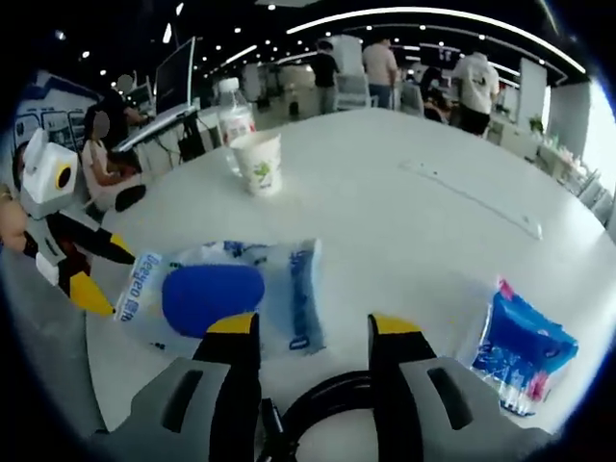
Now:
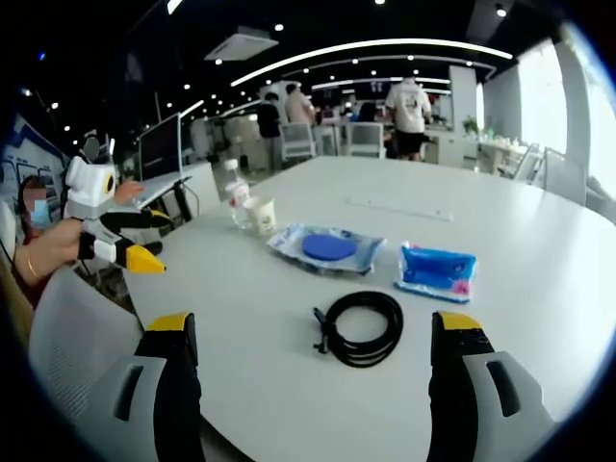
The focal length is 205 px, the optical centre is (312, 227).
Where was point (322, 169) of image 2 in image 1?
[374, 121]
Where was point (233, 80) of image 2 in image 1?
[289, 27]
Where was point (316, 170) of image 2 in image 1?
[366, 121]
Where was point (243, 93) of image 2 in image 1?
[299, 42]
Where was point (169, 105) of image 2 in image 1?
[218, 48]
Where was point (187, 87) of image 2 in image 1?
[237, 30]
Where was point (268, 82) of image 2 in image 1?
[327, 34]
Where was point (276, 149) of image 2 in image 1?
[329, 99]
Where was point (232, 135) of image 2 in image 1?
[286, 82]
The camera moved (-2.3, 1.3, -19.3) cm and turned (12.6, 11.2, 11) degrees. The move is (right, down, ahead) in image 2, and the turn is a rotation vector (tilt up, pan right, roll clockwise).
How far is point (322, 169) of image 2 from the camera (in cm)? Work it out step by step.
Match in image 1: (374, 121)
Lens distortion: too large to triangulate
Depth ≈ 92.6 cm
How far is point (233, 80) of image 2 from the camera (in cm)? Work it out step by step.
Match in image 1: (289, 27)
Lens distortion: too large to triangulate
Depth ≈ 401.1 cm
